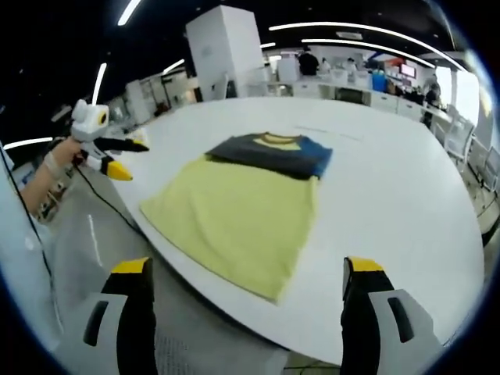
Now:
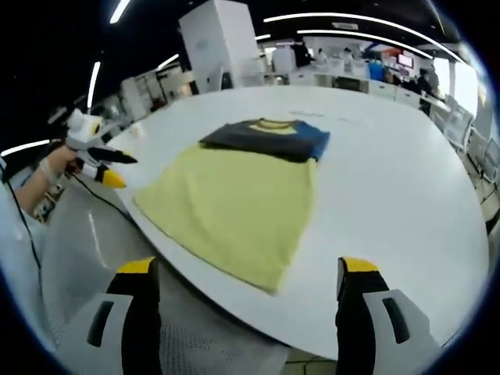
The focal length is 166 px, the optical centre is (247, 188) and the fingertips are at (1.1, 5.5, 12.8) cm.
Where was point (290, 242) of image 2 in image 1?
[290, 256]
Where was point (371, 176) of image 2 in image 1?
[370, 194]
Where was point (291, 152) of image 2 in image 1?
[294, 170]
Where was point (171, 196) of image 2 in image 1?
[177, 207]
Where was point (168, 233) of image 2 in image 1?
[175, 243]
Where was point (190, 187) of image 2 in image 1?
[195, 200]
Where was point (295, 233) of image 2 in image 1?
[296, 248]
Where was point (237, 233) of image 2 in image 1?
[241, 246]
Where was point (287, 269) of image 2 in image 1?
[288, 281]
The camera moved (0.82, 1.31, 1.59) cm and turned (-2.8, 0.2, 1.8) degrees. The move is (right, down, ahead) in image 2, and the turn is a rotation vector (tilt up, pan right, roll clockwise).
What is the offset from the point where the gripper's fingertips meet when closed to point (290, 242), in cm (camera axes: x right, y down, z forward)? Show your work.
Same point in image 1: (290, 256)
Lens distortion: small
Corrected for the turn = (290, 256) rotated by (2.8, -0.2, -1.8) degrees = (291, 245)
Disparity in y = 245 - 242 = 3 px, too small to triangulate
Estimated depth ~ 19.8 cm
Right of the camera ~ 5.5 cm
Down from the camera ~ 6.9 cm
From the fingertips = (right, down, depth) - fingertips = (5.5, 6.9, 19.8) - (1.1, 5.5, 12.8) = (4.4, 1.4, 7.0) cm
Between the fingers? no
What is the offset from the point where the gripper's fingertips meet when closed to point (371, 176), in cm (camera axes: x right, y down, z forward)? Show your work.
Same point in image 1: (370, 194)
Lens distortion: too large to triangulate
Estimated depth ~ 24.6 cm
Right of the camera ~ 23.2 cm
Down from the camera ~ -2.1 cm
From the fingertips = (right, down, depth) - fingertips = (23.2, -2.1, 24.6) - (1.1, 5.5, 12.8) = (22.1, -7.6, 11.8) cm
Between the fingers? no
